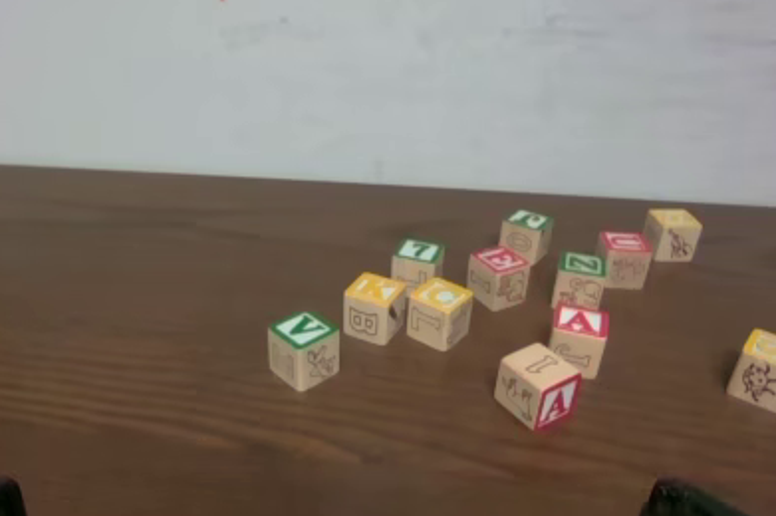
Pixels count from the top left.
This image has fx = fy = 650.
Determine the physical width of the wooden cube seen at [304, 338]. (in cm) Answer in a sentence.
The wooden cube seen at [304, 338] is approximately 3.9 cm in width.
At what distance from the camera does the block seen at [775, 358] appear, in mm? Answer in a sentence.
The depth of the block seen at [775, 358] is 341 mm.
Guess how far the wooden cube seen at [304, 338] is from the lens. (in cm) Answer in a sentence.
In this image, the depth of the wooden cube seen at [304, 338] is roughly 35.6 cm.
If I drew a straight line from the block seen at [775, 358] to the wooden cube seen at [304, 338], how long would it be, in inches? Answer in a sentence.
The vector from the block seen at [775, 358] to the wooden cube seen at [304, 338] has a length of 9.9 in.
